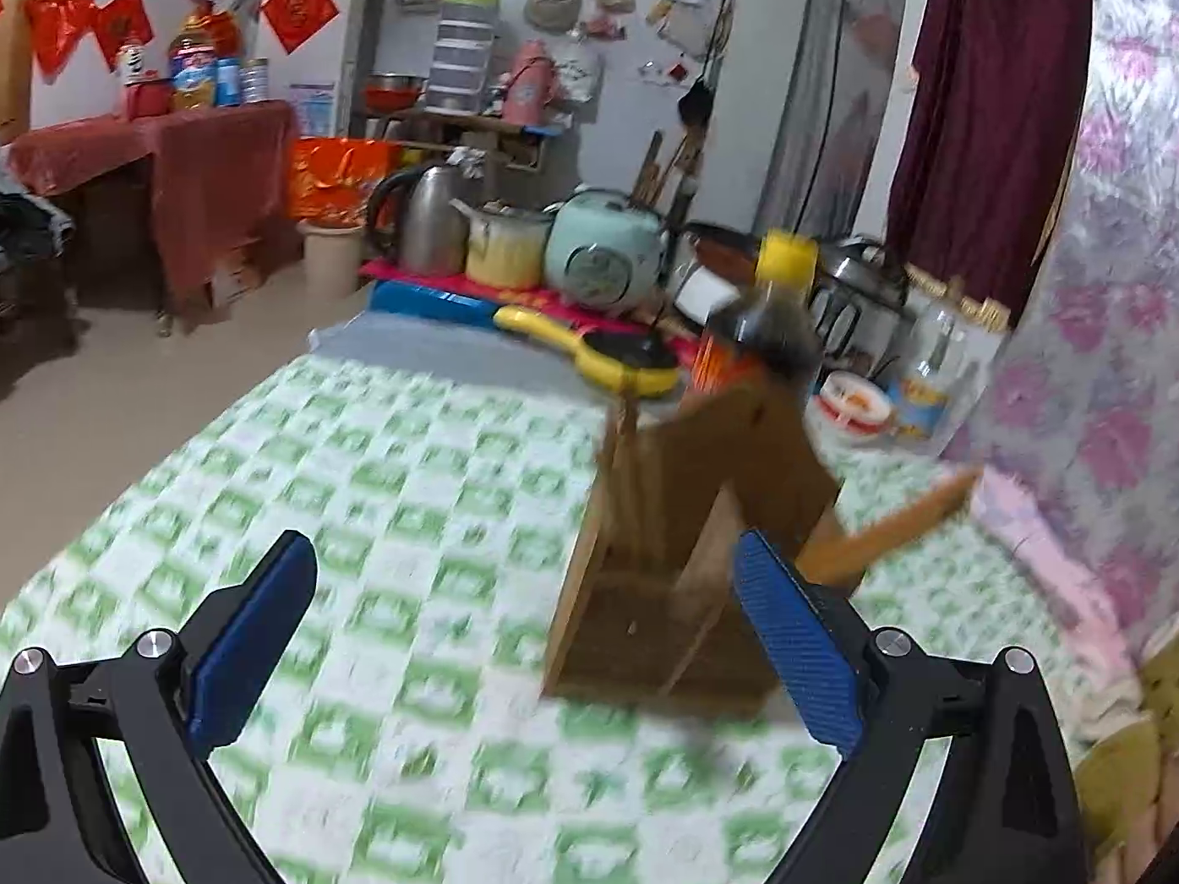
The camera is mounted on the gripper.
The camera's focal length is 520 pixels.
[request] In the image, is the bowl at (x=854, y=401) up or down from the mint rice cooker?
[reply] Down
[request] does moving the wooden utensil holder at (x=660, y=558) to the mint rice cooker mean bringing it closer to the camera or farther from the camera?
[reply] Farther
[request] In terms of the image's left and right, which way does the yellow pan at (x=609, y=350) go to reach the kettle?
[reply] Left
